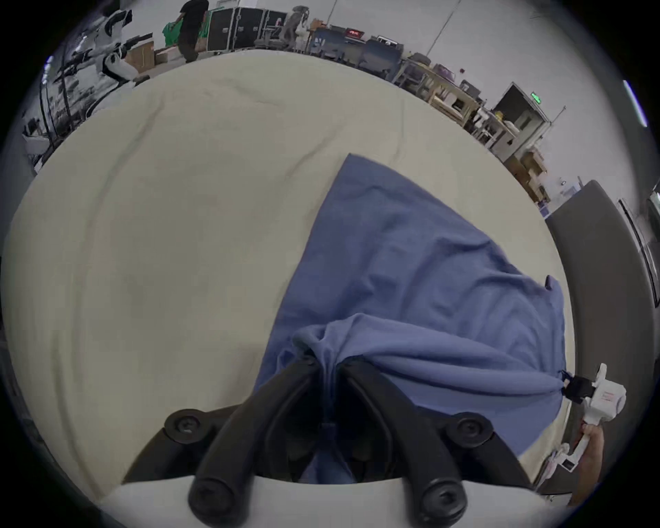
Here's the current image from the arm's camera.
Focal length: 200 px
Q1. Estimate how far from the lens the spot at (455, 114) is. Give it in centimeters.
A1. 155.8 centimeters.

